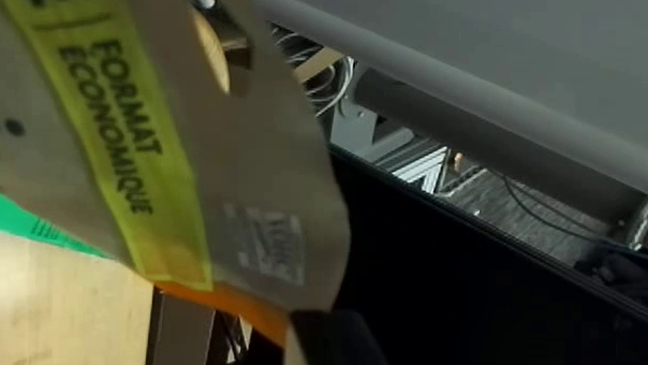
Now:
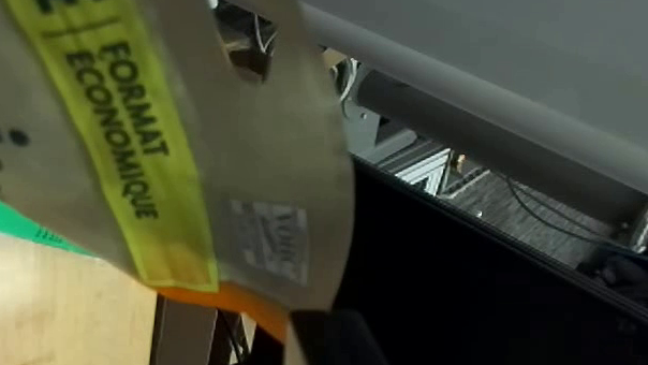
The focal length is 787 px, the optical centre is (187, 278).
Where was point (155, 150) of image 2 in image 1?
[147, 149]
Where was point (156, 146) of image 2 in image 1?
[148, 144]
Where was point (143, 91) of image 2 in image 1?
[134, 90]
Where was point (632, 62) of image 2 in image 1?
[627, 60]
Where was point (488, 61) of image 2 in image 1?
[484, 59]
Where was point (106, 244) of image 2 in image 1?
[103, 237]
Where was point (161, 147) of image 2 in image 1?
[154, 146]
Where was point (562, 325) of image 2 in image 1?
[558, 322]
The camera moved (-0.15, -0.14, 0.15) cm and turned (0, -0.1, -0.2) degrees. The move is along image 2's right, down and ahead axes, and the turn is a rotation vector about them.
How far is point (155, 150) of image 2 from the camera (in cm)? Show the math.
In image 1: (147, 149)
Lens distortion: small
With the camera's turn undone = (147, 149) rotated by (0, 0.1, 0.2) degrees = (149, 149)
Shift in x = 149 − 155 = -6 px, too small to triangulate
Depth by eye ≈ 15.2 cm
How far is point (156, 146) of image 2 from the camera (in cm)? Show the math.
In image 1: (148, 144)
Lens distortion: small
With the camera's turn undone = (148, 144) rotated by (0, 0.1, 0.2) degrees = (150, 144)
Shift in x = 150 − 156 = -6 px, too small to triangulate
Depth by eye ≈ 15.1 cm
